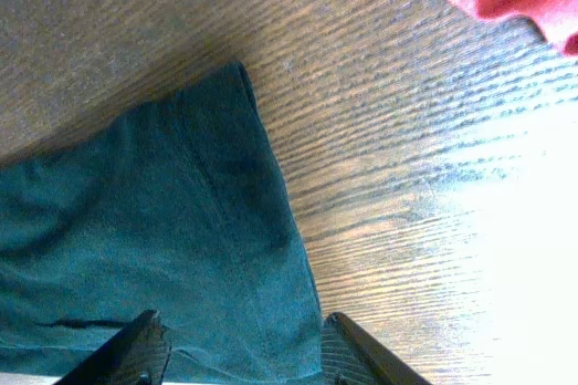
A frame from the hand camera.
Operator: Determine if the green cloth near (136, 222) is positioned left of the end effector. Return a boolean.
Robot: true
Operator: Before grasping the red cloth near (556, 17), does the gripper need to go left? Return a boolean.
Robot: false
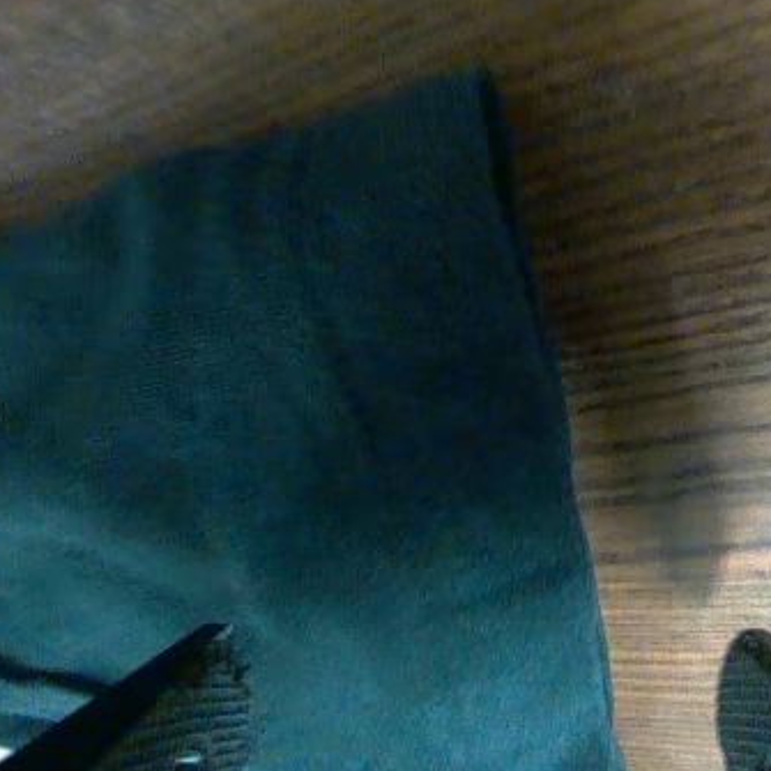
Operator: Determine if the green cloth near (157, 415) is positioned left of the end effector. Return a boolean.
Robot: true
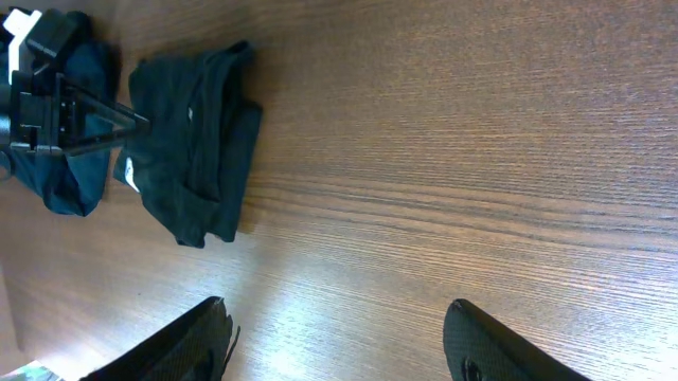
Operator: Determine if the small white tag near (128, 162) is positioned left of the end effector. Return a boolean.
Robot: true
